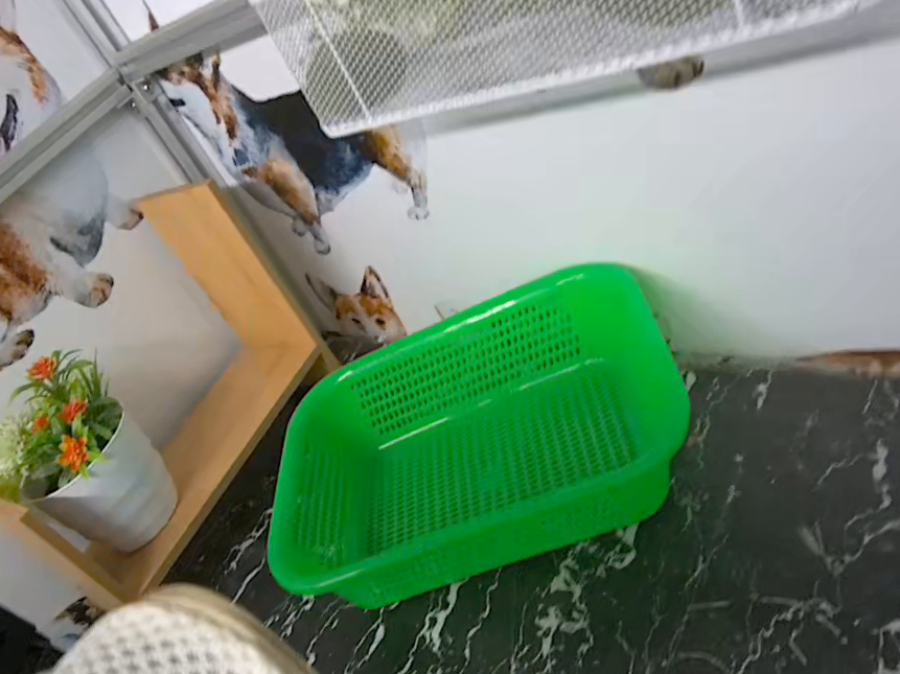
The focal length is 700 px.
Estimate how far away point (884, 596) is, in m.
0.465
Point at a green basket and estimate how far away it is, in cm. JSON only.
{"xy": [490, 440], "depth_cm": 73.2}
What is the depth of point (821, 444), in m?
0.561
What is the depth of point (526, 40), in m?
0.424
